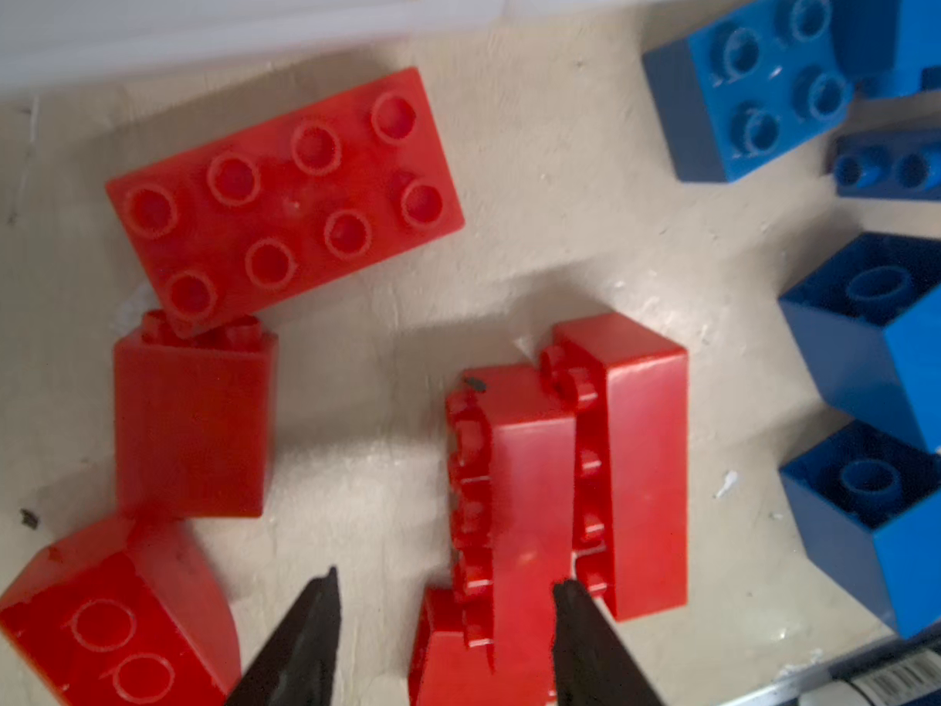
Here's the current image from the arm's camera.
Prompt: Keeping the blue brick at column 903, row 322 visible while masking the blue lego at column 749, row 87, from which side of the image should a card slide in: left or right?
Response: left

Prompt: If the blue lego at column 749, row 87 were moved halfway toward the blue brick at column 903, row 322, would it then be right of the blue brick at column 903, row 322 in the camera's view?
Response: no

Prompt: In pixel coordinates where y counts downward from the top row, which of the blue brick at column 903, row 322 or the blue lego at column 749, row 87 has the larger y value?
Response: the blue brick

